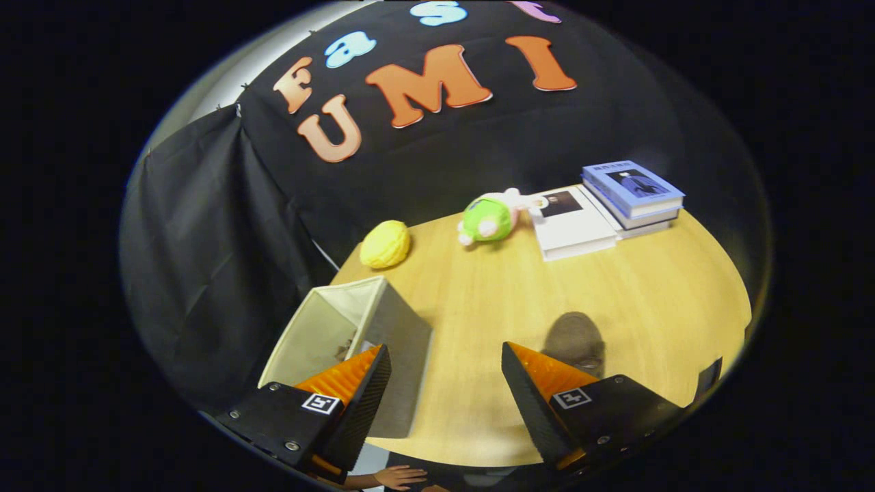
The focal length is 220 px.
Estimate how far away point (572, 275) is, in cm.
37.0
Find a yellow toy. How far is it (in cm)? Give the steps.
Location: (387, 240)
Opposite edges: (361, 244), (409, 244)
Apparent size = 409 - 361 = 48 px
Actual size: about 14.3 cm
Distance from the camera = focal length * actual size / apparent size = 220 * 14.3 / 48 = 65.5 cm
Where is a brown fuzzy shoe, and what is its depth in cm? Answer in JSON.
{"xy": [572, 346], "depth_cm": 21.9}
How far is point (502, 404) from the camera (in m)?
0.232
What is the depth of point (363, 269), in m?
0.728
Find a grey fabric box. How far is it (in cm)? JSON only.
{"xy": [347, 320], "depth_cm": 41.7}
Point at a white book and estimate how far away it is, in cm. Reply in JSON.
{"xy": [575, 233], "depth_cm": 40.1}
